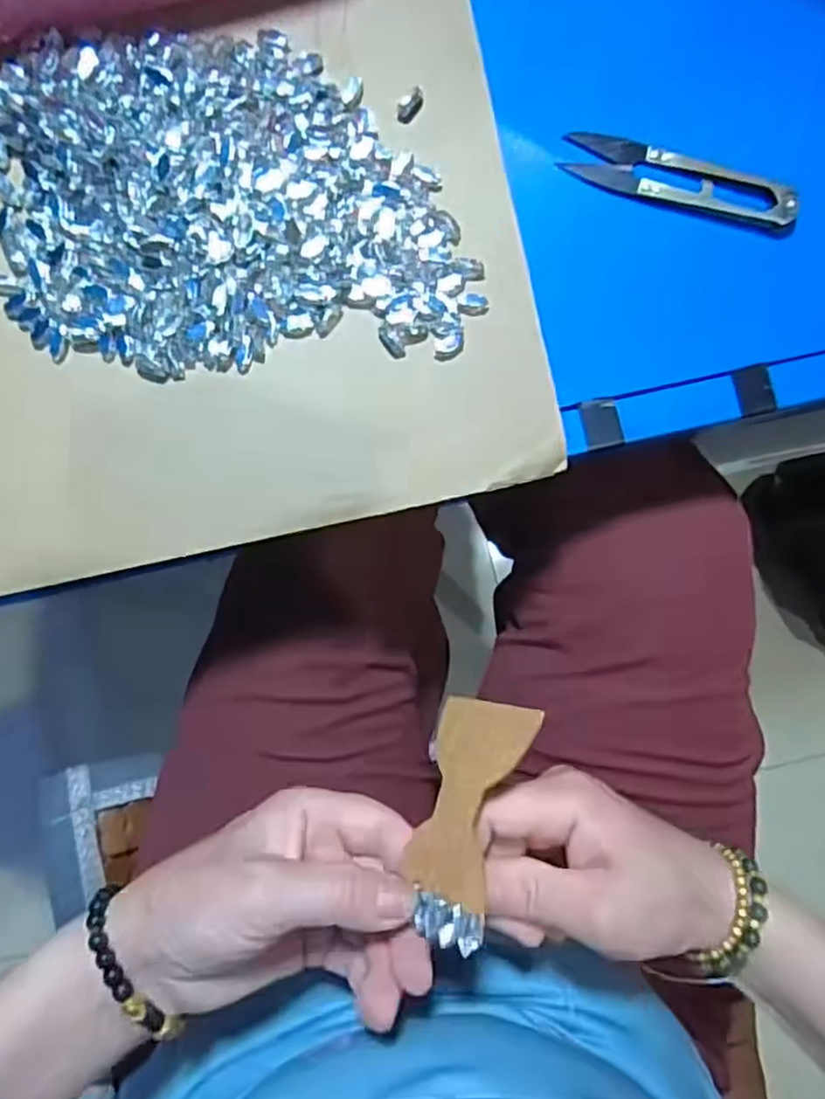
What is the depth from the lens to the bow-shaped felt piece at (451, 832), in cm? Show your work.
Opposite edges: (495, 702), (429, 944)
True size across the view ≈ 9.1 cm
Size in the image = sqrt((495 - 429)^2 + (944 - 702)^2) = 251 px
Focal length ≈ 680 px
Distance from the camera = focal length * true size / size in the image = 680 * 9.1 / 251 = 24.7 cm
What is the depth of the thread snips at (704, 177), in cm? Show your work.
Opposite edges: (558, 163), (795, 223)
True size across the view ≈ 10.6 cm
Size in the image = sqrt((795 - 558)^2 + (223 - 163)^2) = 244 px
Distance from the camera = focal length * true size / size in the image = 680 * 10.6 / 244 = 29.5 cm
